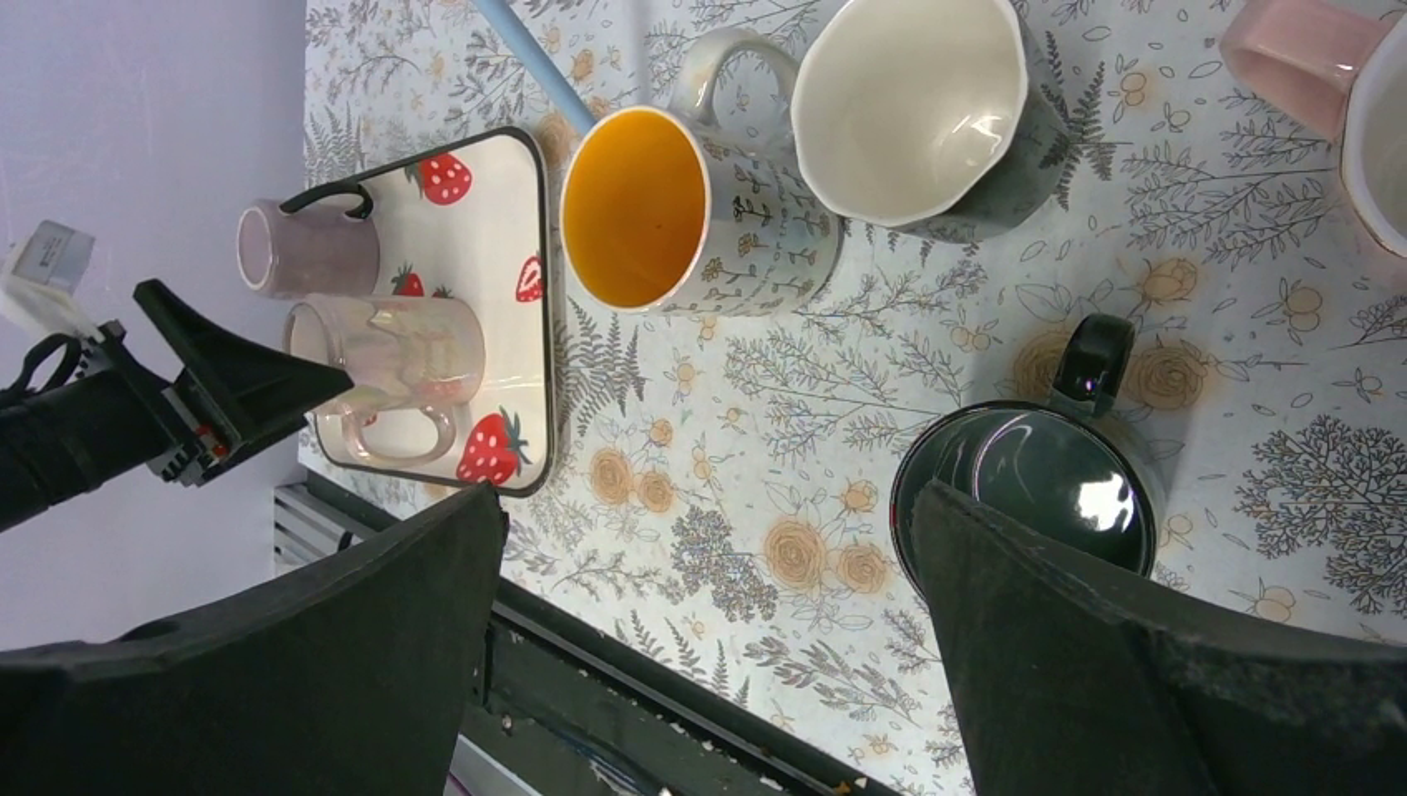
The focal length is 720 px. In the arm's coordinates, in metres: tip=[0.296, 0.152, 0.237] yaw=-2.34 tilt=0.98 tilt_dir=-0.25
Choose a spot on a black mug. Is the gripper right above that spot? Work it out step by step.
Black mug: pixel (1047, 460)
Spot straight below the gripper: (947, 431)
Gap right in the picture ≈ 0.034 m
Gap up in the picture ≈ -0.009 m
Picture right, in the arm's axes = (cos(yaw), sin(yaw)) = (cos(-2.34), sin(-2.34)) = (-0.696, -0.718)
Picture up, in the arm's axes = (-sin(yaw), cos(yaw)) = (0.718, -0.696)
Move = gap right × picture right + gap up × picture up = 0.034 × (-0.696, -0.718) + (-0.009) × (0.718, -0.696) = (-0.030, -0.018) m
New position = tip + move = (0.296, 0.152) + (-0.030, -0.018) = (0.266, 0.134) m
Length of the move = √((-0.030)² + (-0.018)²) = 0.035 m
Lined up (within 0.02 m)? 0.035 ≥ 0.02, so no
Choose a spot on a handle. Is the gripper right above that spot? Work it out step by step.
Handle: pixel (1296, 45)
Spot straight below the gripper: (947, 431)
Gap right in the picture ≈ 0.097 m
Gap up in the picture ≈ 0.109 m
Picture right, in the arm's axes = (cos(yaw), sin(yaw)) = (cos(-2.34), sin(-2.34)) = (-0.696, -0.718)
Picture up, in the arm's axes = (-sin(yaw), cos(yaw)) = (0.718, -0.696)
Move = gap right × picture right + gap up × picture up = 0.097 × (-0.696, -0.718) + 0.109 × (0.718, -0.696) = (0.011, -0.146) m
New position = tip + move = (0.296, 0.152) + (0.011, -0.146) = (0.307, 0.006) m
Length of the move = √(0.011² + (-0.146)²) = 0.146 m
Lined up (within 0.02 m)? 0.146 ≥ 0.02, so no
